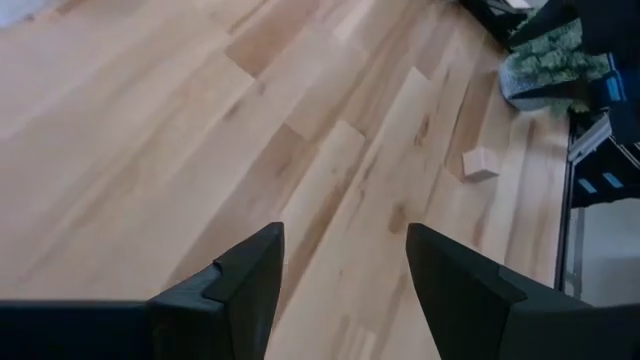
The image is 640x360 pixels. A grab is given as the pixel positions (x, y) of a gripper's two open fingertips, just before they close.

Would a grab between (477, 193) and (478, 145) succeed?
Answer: Yes

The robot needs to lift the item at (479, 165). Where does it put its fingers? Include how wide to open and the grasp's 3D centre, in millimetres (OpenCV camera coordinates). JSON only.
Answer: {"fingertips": [[472, 147], [478, 187]], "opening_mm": 54, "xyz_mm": [192, -21, 404]}

